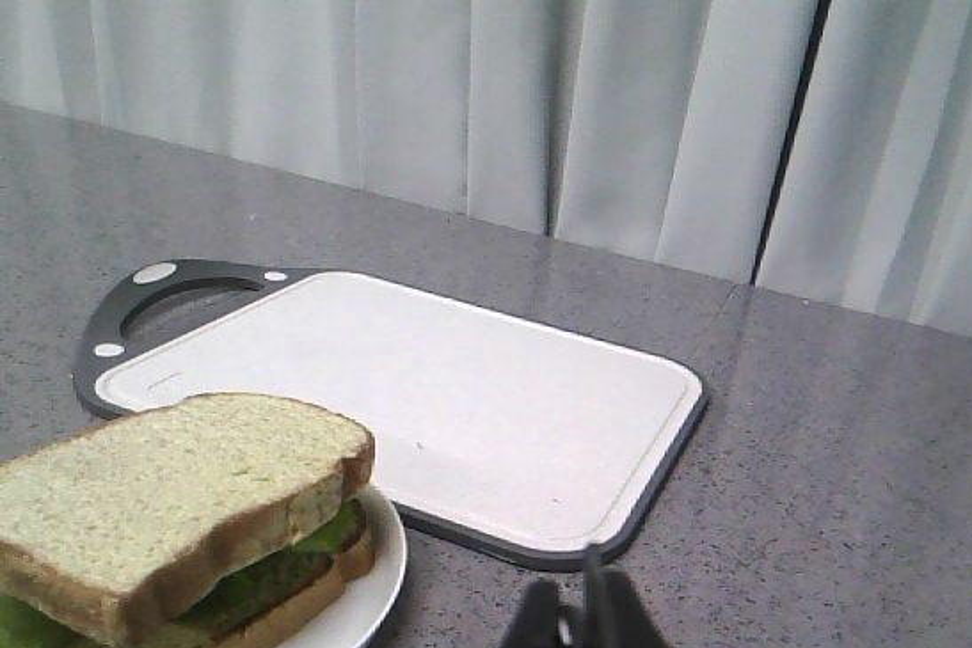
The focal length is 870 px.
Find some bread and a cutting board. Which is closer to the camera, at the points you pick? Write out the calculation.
Bread: at (132, 513), depth ≈ 30.1 cm
Cutting board: at (530, 439), depth ≈ 49.2 cm
Depths: 30.1 < 49.2
Answer: bread
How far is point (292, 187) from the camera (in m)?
0.863
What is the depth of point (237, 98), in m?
0.891
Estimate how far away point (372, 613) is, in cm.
34.3
